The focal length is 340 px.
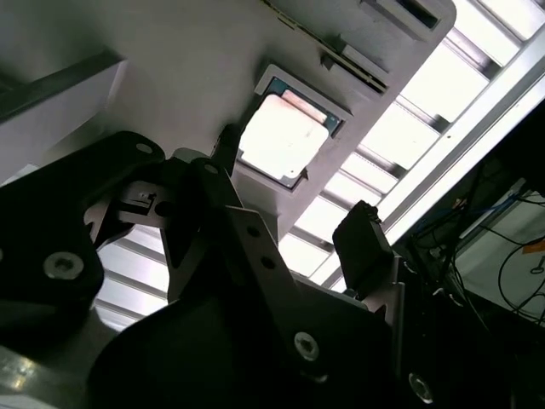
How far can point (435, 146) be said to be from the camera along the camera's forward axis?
22.3 cm

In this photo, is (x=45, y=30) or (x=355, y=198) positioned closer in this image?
(x=45, y=30)

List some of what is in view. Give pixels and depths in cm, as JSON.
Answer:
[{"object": "cpu", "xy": [281, 136], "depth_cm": 19.5}]

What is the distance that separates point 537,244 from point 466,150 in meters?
1.245

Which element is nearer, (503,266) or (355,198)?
(355,198)

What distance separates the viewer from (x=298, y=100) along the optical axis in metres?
0.187

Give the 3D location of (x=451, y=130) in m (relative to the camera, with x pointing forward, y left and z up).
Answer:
(0.217, -0.117, 0.047)

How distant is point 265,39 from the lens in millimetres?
181

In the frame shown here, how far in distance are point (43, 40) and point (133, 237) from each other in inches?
5.62

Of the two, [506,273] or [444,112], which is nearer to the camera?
[444,112]

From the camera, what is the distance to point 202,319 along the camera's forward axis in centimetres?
6.8

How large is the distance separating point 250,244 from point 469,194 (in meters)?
1.228

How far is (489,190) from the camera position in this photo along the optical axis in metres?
1.137

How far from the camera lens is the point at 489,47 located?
0.189m

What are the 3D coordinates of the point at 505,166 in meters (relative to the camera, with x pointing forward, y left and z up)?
(1.100, -0.771, 0.119)

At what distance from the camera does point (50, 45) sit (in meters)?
0.182

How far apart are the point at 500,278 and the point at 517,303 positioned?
198 mm

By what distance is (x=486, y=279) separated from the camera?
4.162 ft
